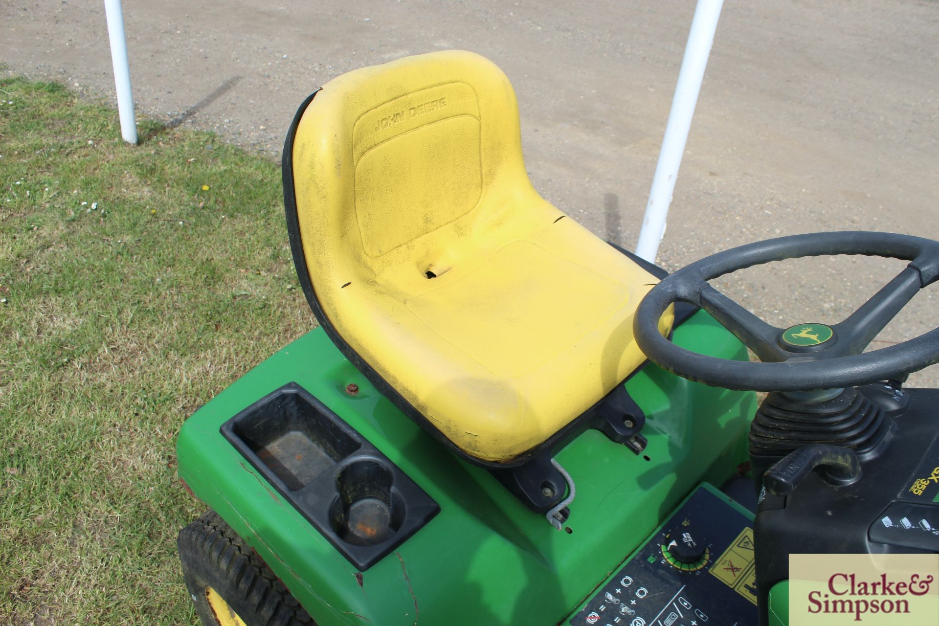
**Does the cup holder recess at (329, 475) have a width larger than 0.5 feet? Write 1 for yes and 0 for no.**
0

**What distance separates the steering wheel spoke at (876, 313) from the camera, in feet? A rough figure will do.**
4 feet

